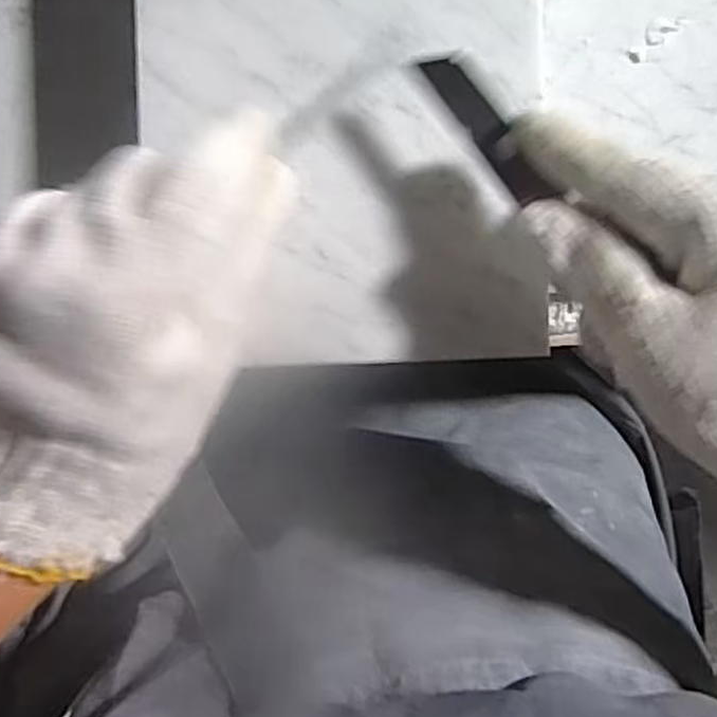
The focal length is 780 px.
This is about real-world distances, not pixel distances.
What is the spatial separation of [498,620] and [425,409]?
0.536 ft

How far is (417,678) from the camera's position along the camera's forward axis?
0.297m

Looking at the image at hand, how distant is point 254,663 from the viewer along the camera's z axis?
1.005 ft

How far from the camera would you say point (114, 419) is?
21.9cm

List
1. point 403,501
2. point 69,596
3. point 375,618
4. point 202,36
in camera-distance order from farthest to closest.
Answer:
point 69,596, point 403,501, point 375,618, point 202,36

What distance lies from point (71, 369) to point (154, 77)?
0.410 ft

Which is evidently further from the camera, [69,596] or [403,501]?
[69,596]

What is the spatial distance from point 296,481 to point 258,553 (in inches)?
2.11

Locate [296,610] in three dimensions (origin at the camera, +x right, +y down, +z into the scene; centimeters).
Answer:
(-2.2, 9.1, 31.1)

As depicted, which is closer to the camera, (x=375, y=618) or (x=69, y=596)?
(x=375, y=618)

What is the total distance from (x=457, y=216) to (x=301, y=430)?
0.568 feet

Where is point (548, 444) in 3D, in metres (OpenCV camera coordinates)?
(0.100, 0.042, 0.415)

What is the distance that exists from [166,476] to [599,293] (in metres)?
0.146

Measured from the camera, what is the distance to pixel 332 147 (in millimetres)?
283

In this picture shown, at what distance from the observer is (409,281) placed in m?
0.298

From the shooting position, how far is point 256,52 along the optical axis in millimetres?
277

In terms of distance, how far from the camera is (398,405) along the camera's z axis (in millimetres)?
458

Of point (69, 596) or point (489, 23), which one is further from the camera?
point (69, 596)

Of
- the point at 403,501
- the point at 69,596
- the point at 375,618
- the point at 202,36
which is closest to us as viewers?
the point at 202,36

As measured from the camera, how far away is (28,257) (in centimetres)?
21.5

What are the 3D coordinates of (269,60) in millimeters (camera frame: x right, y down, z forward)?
(-33, -111, 278)

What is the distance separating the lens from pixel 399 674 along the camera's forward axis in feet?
0.979

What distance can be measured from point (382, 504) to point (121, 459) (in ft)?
0.542
